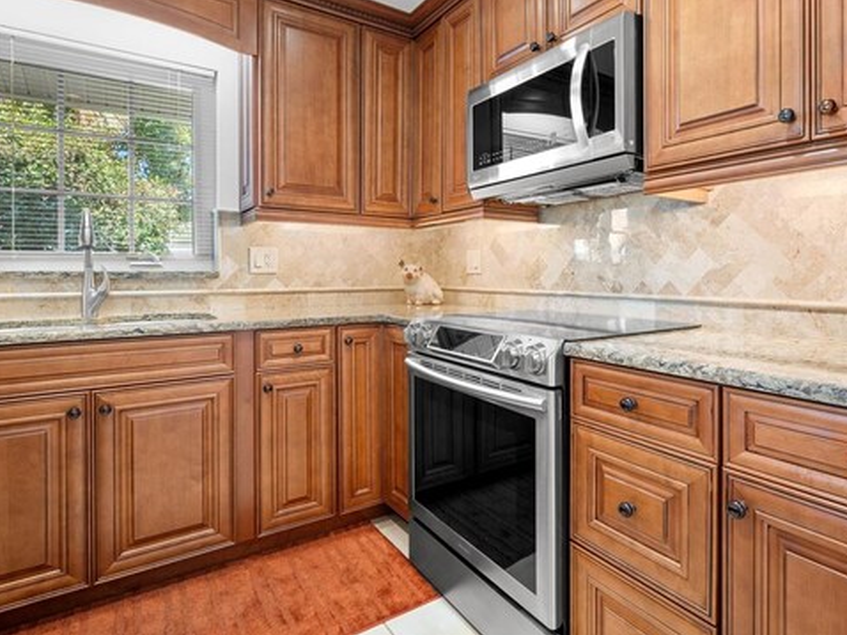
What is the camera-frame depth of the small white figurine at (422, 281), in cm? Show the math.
Edge pixels: (416, 263), (416, 305)
True size across the line of sight ~ 21.8 cm
Size in the image = 305 - 263 = 42 px
Focal length ~ 530 px
Distance = focal length * true size / size in the image = 530 * 21.8 / 42 = 275.1 cm
